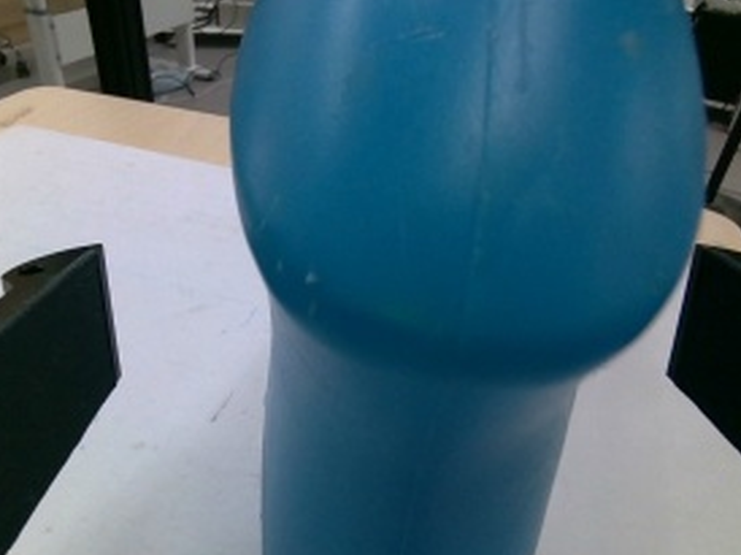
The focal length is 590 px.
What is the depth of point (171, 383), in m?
0.230
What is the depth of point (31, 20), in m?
1.769
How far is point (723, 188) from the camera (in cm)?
189.1
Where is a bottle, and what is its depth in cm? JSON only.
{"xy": [444, 201], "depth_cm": 4.8}
